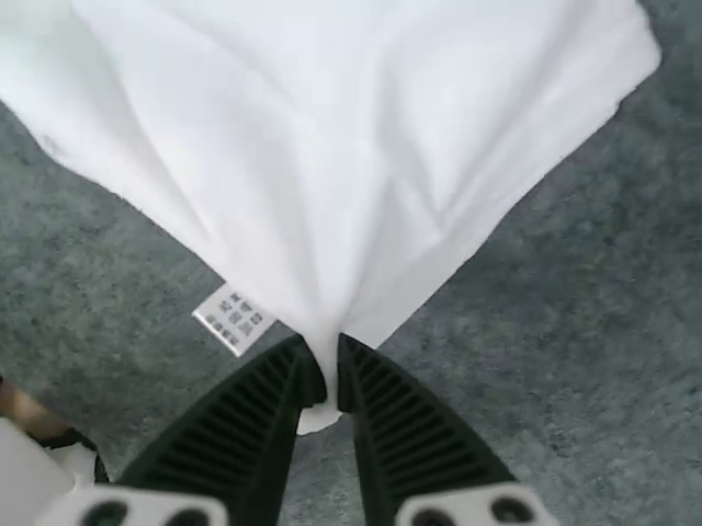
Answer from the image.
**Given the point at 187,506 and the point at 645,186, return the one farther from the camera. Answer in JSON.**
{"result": "point at 645,186"}

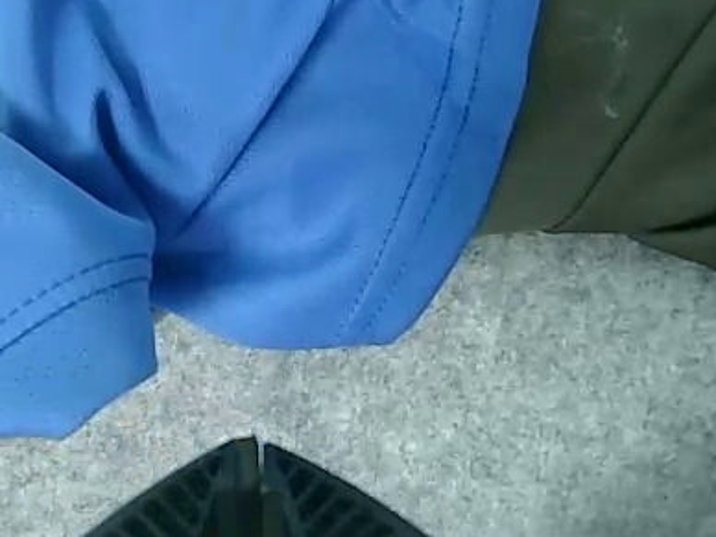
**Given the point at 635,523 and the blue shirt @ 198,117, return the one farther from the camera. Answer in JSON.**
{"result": "point at 635,523"}

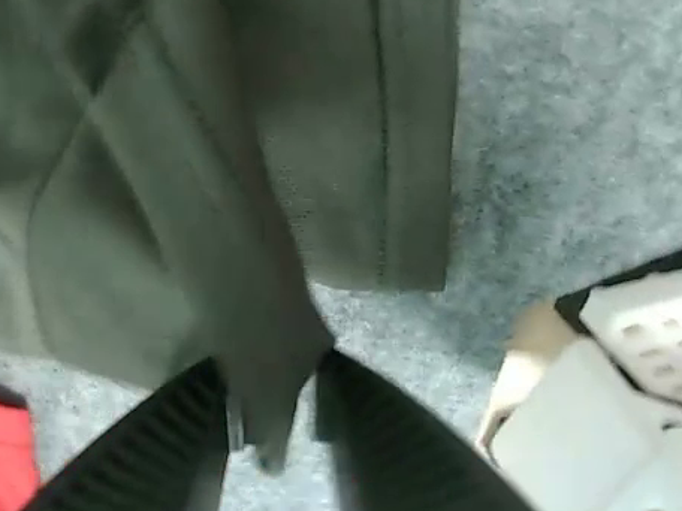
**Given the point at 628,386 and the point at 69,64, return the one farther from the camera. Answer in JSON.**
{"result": "point at 628,386"}

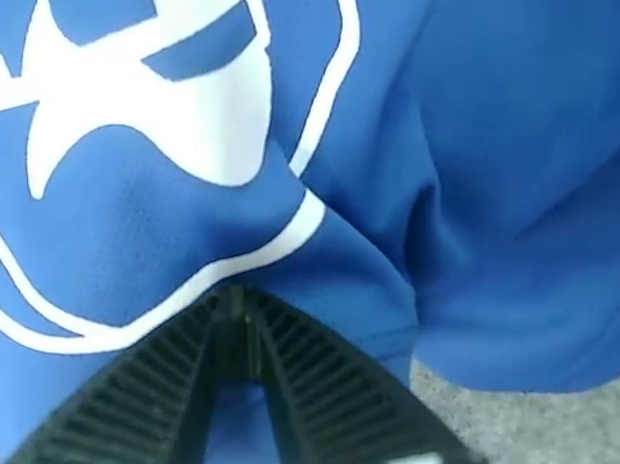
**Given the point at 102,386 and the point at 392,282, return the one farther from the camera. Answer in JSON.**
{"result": "point at 392,282"}

